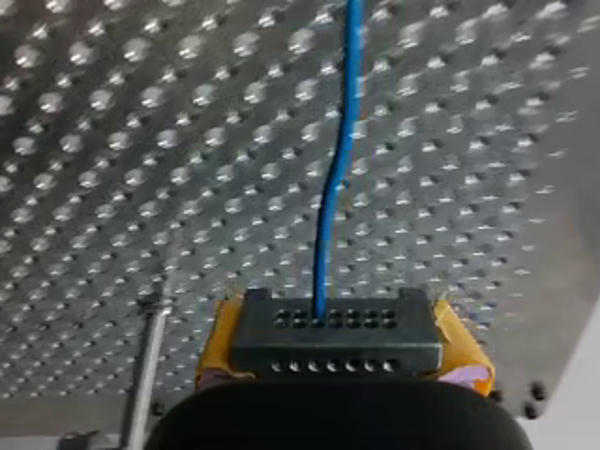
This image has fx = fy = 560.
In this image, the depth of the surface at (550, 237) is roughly 277 mm.
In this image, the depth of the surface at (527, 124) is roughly 229 mm.
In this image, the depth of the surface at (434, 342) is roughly 108 mm.
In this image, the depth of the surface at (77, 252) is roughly 289 mm.
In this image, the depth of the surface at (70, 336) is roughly 347 mm.
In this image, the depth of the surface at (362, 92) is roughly 219 mm.
